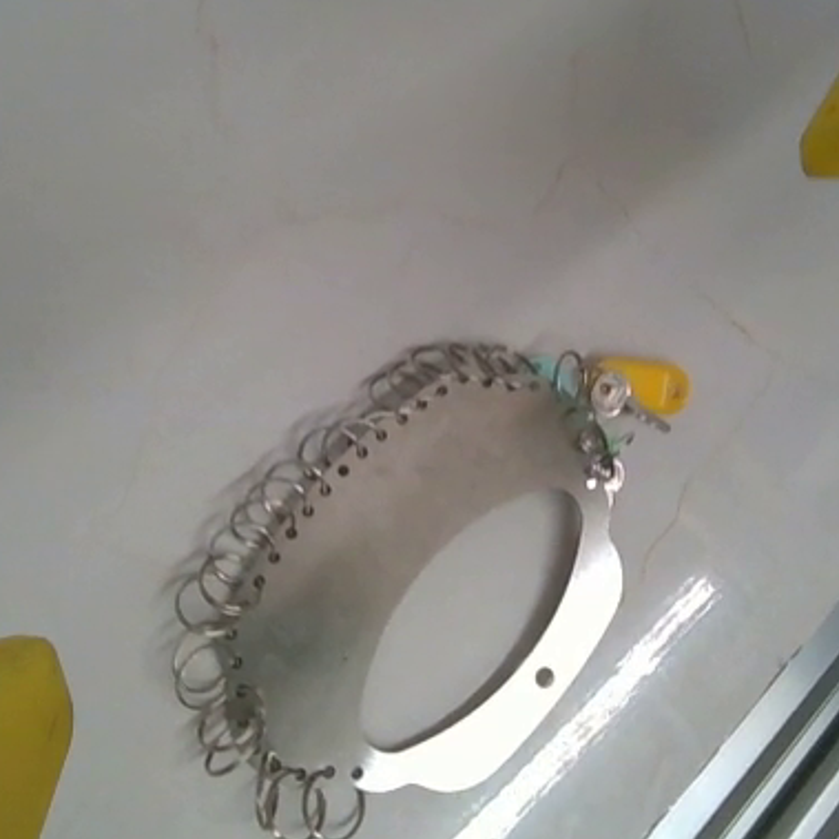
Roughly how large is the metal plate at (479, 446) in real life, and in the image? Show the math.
Physical size ≈ 15.4 cm
Edges: (329, 764), (557, 405)
Apparent size = √((557 − 329)² + (764 − 405)²) = 425 px
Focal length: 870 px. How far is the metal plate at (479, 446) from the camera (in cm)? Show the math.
Depth = focal length × physical size ÷ apparent size = 870 × 15.4 ÷ 425 = 31.5 cm
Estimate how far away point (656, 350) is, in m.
0.381
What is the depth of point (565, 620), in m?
0.333
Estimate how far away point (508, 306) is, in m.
0.363
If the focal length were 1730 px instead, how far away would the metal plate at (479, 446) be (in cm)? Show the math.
Depth = focal length × physical size ÷ apparent size = 1730 × 15.4 ÷ 425 = 62.7 cm
